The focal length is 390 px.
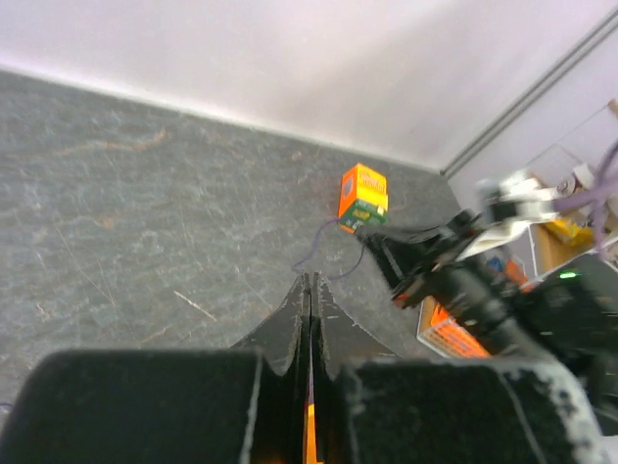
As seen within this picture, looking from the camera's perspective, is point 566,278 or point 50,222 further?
point 50,222

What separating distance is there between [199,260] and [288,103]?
40.5cm

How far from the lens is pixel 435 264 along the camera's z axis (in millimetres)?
334

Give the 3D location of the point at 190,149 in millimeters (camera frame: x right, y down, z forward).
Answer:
(-208, -145, 678)

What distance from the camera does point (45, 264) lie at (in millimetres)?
463

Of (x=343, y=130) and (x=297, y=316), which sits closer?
(x=297, y=316)

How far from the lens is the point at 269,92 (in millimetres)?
765

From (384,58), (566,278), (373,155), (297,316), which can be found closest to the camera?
(297,316)

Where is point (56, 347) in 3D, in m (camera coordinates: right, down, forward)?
(-0.277, 0.126, 0.422)

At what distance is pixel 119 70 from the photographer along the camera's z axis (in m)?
0.659

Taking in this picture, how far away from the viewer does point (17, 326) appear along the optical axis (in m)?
0.416

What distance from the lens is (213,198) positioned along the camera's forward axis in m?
0.642

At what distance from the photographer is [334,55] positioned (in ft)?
2.399

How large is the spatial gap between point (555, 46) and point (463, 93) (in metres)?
0.212

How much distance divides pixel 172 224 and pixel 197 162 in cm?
14.4

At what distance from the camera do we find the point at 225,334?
0.521 meters

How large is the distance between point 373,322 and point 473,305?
13.67 inches

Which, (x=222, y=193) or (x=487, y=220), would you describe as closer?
(x=487, y=220)

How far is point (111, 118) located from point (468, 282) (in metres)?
0.600

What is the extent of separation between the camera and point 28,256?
0.459 meters

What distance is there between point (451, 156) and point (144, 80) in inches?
31.62

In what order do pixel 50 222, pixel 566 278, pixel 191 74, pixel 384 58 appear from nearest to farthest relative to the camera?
pixel 566 278 < pixel 50 222 < pixel 191 74 < pixel 384 58

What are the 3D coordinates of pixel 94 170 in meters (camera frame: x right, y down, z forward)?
(-0.314, -0.090, 0.565)
